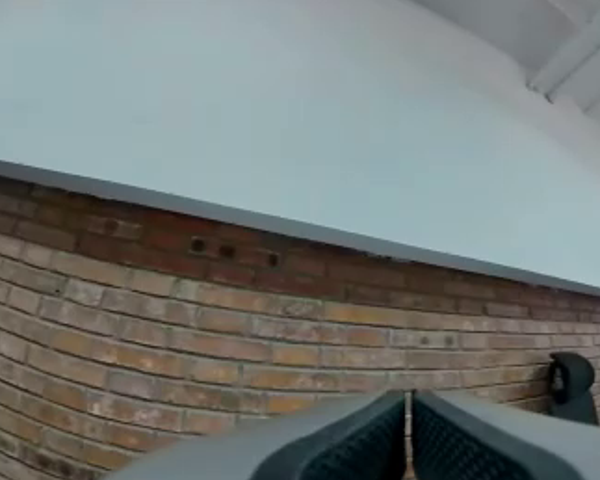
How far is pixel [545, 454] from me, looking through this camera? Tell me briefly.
That's 3.8 cm.

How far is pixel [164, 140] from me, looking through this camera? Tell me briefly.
That's 69.0 cm.

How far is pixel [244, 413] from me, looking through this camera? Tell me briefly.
That's 60.1 cm.

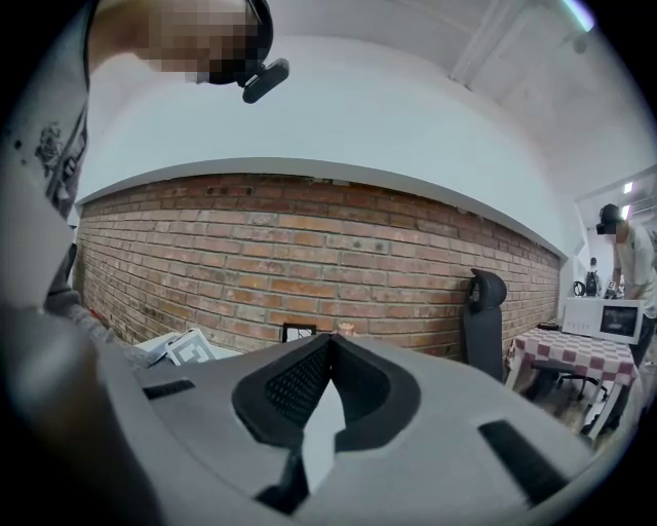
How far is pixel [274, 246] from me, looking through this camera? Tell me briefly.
That's 53.7 cm.

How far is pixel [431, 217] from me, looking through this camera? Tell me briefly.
That's 58.9 cm.

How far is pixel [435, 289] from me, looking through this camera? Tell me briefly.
That's 56.0 cm.

